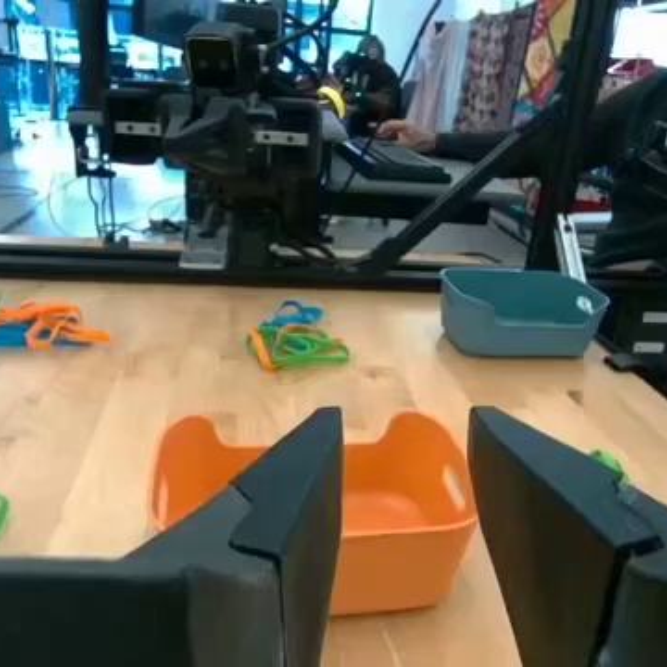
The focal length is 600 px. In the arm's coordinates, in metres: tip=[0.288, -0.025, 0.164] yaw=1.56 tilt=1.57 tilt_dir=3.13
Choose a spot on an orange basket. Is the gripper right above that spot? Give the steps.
Orange basket: pixel (393, 564)
Where the gripper would land: below the picture
Offset right in the picture ≈ 0.018 m
Offset up in the picture ≈ 0.117 m
Picture right, in the arm's axes = (cos(yaw), sin(yaw)) = (cos(1.56), sin(1.56)) = (0.011, 1.000)
Picture up, in the arm's axes = (-sin(yaw), cos(yaw)) = (-1.000, 0.011)
Move = offset right * picture right + offset up * picture up = 0.018 * (0.011, 1.000) + 0.117 * (-1.000, 0.011) = (-0.117, 0.019) m
Target = tip + move = (0.288, -0.025) + (-0.117, 0.019) = (0.171, -0.006) m
Length of the move = sqrt((-0.117)^2 + 0.019^2) = 0.119 m
Lined up (within 0.02 m)? 0.119 >= 0.02, so no
